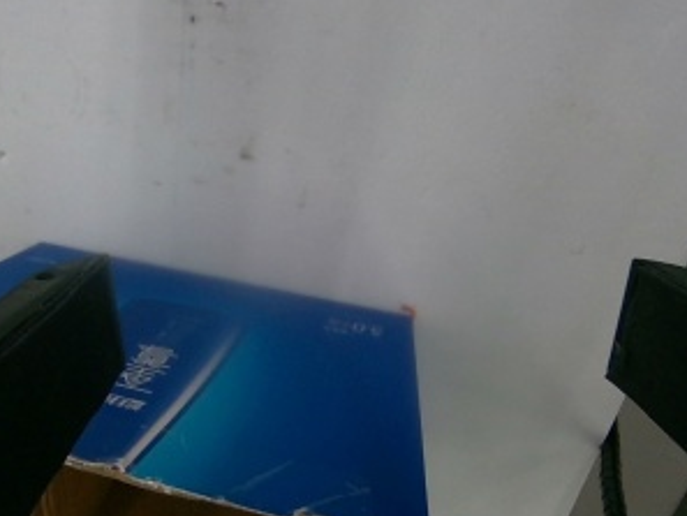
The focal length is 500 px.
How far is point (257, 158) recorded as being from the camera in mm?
286

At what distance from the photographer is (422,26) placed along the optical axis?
0.26m

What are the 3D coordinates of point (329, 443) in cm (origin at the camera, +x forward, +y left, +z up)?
(20.0, 0.6, -7.4)

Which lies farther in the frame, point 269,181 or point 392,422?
point 269,181

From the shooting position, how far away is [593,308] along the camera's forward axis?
306 mm

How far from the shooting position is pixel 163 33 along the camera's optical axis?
0.26 metres

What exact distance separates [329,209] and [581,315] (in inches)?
6.44

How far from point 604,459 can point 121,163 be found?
367 millimetres

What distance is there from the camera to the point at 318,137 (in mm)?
279

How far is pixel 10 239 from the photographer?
315 mm

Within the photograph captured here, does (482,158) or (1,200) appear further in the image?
(1,200)

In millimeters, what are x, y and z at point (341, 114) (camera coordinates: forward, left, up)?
(274, 2, 78)

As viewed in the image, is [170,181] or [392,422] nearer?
[392,422]

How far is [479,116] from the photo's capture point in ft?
0.89

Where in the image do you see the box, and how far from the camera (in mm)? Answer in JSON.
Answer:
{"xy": [287, 403], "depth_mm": 217}

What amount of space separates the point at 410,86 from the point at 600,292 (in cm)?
16.3

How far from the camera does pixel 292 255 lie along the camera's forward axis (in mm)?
306

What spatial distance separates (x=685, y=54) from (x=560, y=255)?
11.5 centimetres
